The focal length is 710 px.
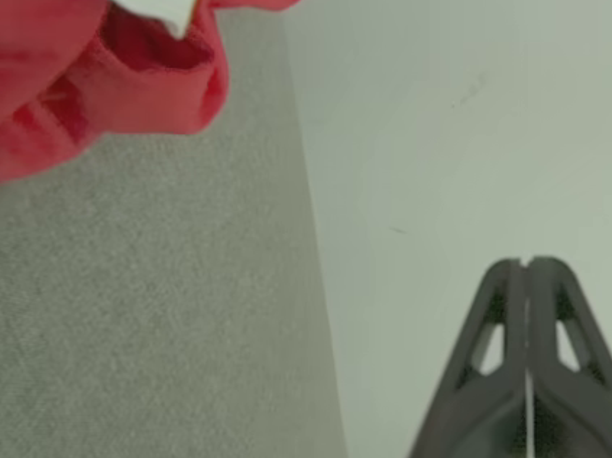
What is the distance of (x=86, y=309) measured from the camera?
0.672 feet

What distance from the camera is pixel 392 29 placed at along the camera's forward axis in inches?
23.15

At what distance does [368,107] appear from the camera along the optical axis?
0.64 meters

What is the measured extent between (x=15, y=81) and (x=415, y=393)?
0.75 m

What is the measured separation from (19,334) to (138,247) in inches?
1.85

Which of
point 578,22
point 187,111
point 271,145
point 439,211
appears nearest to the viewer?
point 187,111

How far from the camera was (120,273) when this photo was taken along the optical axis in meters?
0.22

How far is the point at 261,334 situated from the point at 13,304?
13.8 centimetres

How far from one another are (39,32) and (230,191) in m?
0.15

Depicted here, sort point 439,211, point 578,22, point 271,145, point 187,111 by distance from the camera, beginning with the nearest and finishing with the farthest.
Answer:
point 187,111 < point 271,145 < point 578,22 < point 439,211

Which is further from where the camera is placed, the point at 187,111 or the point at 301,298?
the point at 301,298

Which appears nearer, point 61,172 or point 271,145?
point 61,172

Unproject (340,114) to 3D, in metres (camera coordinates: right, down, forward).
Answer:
(0.030, -0.102, 0.648)

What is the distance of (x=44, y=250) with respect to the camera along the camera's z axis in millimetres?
189

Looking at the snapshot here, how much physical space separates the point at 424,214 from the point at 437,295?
0.330 feet

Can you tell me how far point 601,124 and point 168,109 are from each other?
1.670ft

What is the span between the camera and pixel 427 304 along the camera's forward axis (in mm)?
749

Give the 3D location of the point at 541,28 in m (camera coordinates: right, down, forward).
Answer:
(0.188, -0.165, 0.549)

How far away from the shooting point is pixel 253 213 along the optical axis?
0.30 meters

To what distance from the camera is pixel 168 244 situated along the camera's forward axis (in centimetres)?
24.0

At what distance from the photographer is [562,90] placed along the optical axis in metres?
0.57

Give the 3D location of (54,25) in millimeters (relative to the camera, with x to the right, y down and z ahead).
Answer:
(-41, -34, 131)
